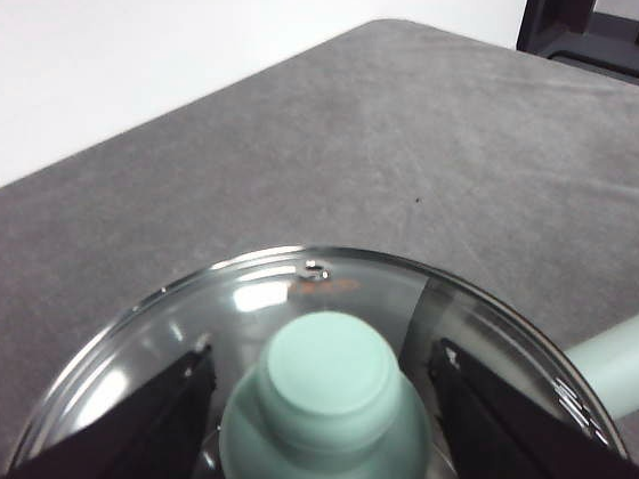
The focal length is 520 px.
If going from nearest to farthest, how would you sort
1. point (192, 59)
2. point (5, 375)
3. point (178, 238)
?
point (5, 375) → point (178, 238) → point (192, 59)

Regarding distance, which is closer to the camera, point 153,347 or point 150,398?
point 150,398

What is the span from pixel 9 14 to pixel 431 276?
1.341ft

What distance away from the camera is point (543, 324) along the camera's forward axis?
35.7cm

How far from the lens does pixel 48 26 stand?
0.437m

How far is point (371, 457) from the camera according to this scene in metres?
0.114

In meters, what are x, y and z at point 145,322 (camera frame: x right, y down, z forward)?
(-0.057, 0.027, 0.170)

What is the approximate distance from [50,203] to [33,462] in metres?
0.420

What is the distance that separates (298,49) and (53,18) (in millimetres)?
334

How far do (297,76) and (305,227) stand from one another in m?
0.288

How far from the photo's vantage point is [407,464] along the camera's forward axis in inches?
4.60

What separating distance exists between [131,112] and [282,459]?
1.629ft

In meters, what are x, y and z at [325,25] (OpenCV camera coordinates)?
(0.009, -0.298, 0.720)

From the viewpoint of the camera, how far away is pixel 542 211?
0.450 m

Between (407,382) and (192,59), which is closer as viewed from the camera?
(407,382)

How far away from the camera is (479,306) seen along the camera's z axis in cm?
17.9

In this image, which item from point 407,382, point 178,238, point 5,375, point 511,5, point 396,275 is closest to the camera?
point 407,382

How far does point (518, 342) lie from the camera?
0.169m

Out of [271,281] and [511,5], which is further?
[511,5]

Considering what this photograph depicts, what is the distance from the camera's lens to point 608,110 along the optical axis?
59.0 cm

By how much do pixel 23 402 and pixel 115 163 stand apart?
252 millimetres

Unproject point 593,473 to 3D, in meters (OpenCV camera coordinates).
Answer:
(0.037, 0.031, 0.070)

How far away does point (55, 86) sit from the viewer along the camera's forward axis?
0.463 meters
